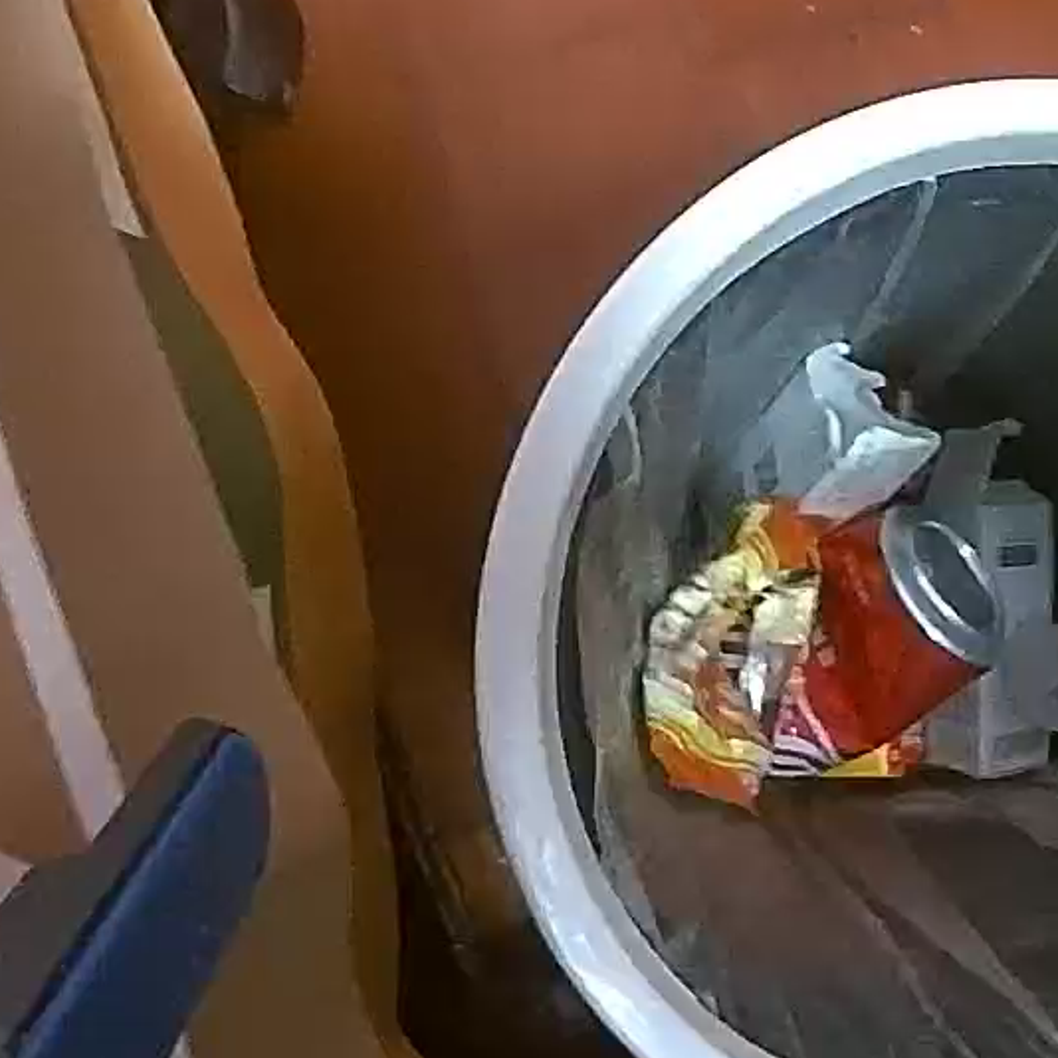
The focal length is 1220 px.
The red can — how wide is it in reality, in centimetres? A rough figure will do. 6
Please report the distance between the lens and the round white-rimmed trash bin seen at (932, 983). Measure in centimetres. A rough figure will do. 29
